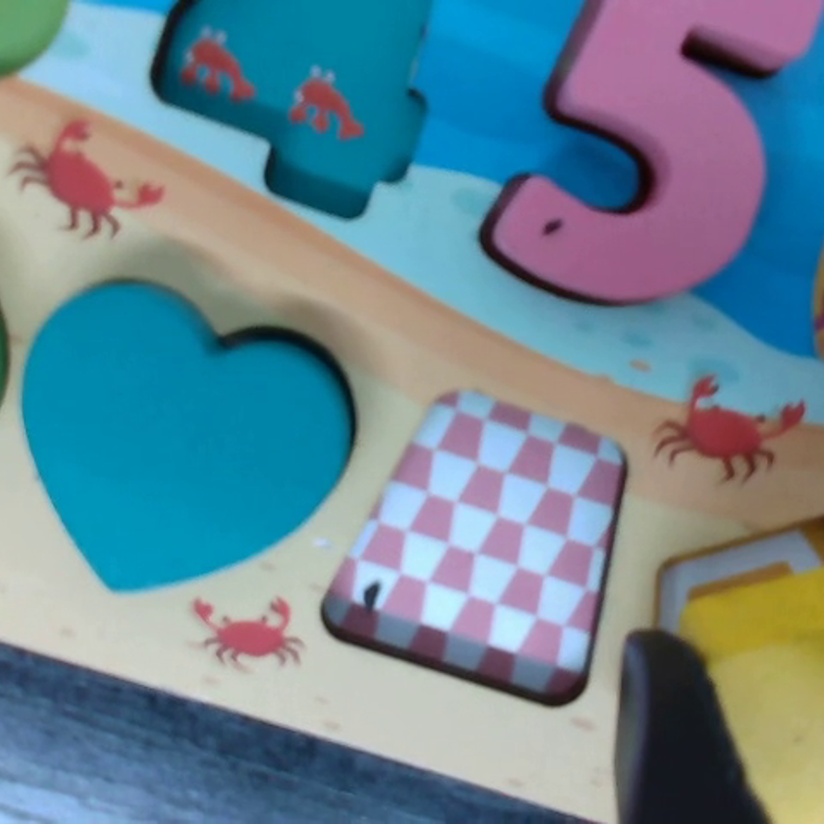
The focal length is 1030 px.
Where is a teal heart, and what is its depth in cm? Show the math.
Location: (186, 447)
Edge pixels: (39, 473), (333, 363)
Span in pixels = sqrt((333 - 39)^2 + (473 - 363)^2) = 314 px
Physical span: about 2.9 cm
Distance from the camera = focal length * physical span / span in pixels = 1030 * 2.9 / 314 = 9.5 cm
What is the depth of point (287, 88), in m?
0.10
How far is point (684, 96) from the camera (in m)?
0.09
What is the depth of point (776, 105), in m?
0.10
